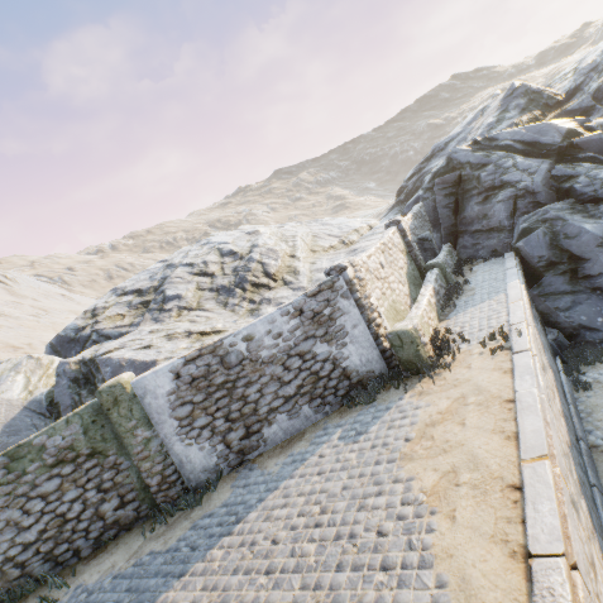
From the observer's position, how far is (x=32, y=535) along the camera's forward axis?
1001cm

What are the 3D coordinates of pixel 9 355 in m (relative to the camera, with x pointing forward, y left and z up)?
(37.51, 24.87, -4.40)

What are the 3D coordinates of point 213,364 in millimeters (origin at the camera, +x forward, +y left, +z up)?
(9986, 2052, -1443)

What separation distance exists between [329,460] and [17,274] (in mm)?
80338

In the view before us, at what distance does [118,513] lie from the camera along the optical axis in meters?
10.2

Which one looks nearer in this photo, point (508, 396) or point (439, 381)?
point (508, 396)

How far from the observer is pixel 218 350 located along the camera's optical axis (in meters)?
9.96

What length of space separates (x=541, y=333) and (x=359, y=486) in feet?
26.3

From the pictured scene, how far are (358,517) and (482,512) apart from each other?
196 cm

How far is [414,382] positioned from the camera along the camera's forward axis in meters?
9.64

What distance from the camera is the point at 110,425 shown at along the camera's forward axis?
990 cm

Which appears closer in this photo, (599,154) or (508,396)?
(508,396)

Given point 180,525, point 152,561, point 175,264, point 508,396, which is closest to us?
point 508,396

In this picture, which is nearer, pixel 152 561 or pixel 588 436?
pixel 152 561

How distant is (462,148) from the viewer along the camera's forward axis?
56.2 ft

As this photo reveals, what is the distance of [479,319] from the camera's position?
1101 cm

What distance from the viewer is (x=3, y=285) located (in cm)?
6871

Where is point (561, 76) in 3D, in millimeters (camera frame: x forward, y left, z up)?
(24859, -17776, 15333)

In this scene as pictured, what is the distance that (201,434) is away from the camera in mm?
10138

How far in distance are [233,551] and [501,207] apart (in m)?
14.0

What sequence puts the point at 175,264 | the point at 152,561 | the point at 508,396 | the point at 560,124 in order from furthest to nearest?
the point at 175,264
the point at 560,124
the point at 152,561
the point at 508,396

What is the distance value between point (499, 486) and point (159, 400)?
7.36 metres

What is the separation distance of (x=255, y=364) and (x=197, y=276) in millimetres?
9864
